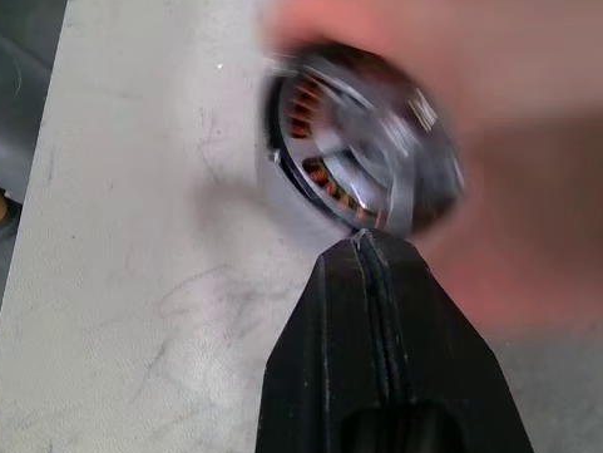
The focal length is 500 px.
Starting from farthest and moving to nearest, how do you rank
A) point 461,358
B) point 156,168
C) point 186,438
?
point 156,168 → point 186,438 → point 461,358

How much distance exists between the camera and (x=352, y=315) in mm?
70

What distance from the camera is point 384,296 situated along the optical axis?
0.073m

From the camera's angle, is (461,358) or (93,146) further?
(93,146)

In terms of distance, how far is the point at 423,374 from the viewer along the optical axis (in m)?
0.062

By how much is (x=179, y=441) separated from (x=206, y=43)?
0.489ft

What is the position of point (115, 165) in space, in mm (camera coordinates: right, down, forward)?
(-68, -23, 182)

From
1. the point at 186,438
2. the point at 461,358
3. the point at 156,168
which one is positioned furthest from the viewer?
the point at 156,168

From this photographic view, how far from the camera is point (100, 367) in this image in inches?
6.29

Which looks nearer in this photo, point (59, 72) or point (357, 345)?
point (357, 345)

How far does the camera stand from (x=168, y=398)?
0.516 ft

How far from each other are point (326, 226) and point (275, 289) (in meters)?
0.028

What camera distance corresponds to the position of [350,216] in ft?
0.502

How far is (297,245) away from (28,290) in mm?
91

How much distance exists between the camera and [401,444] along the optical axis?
6.3cm

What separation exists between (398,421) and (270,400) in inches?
0.63

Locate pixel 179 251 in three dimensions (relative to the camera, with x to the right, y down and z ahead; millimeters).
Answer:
(-42, 9, 172)

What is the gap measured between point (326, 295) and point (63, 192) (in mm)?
139

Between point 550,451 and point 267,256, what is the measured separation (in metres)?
0.112

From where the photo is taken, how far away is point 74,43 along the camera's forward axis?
19.9 centimetres

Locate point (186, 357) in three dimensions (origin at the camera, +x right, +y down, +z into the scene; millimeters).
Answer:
(-37, 42, 161)

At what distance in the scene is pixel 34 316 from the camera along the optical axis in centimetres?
16.4

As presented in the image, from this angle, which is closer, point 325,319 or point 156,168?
point 325,319
